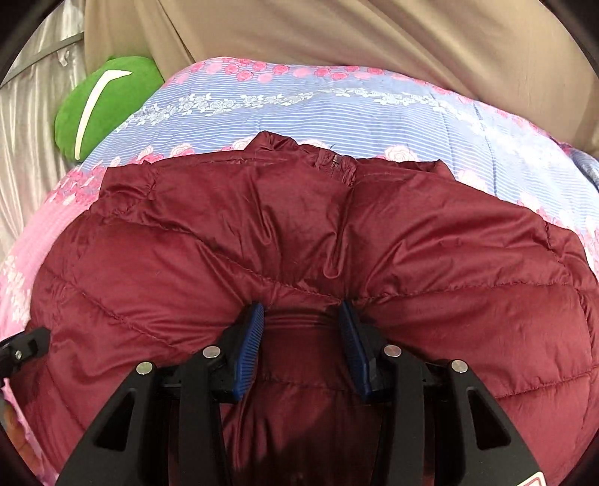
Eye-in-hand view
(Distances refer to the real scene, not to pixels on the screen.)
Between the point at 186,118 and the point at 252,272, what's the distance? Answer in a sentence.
The 3D distance between the point at 186,118 and the point at 252,272 comes to 36.1 cm.
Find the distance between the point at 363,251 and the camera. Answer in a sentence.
The camera sees the point at 363,251 at a depth of 12.0 cm.
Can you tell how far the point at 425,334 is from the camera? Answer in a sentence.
Looking through the camera, the point at 425,334 is about 9.7 cm away.
